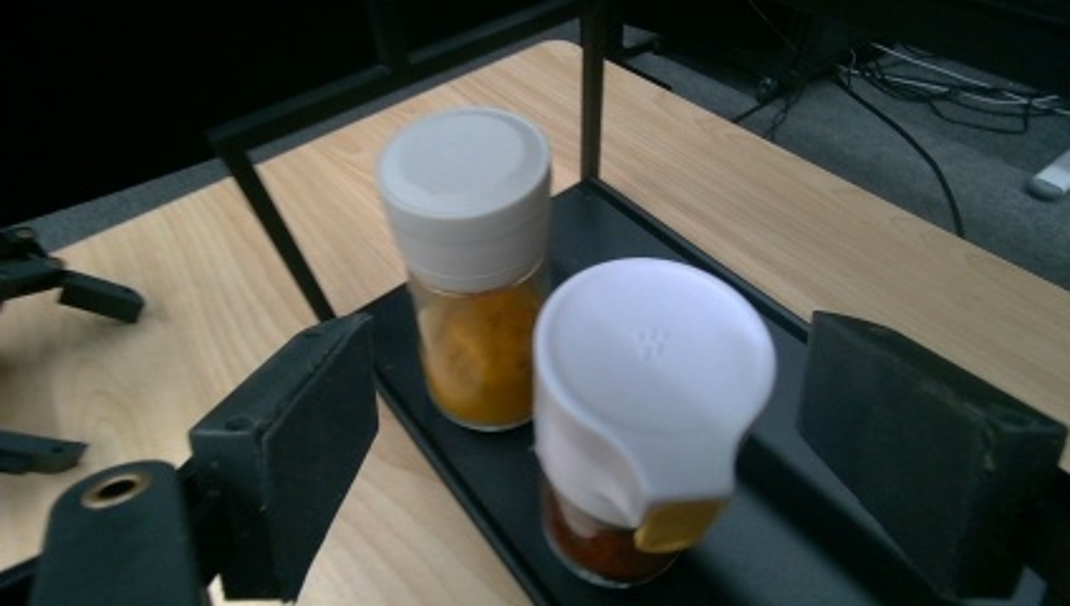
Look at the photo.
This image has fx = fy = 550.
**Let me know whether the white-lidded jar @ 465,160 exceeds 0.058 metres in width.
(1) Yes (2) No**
(2)

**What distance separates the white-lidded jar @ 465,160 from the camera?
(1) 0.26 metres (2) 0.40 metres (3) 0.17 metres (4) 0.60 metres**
(3)

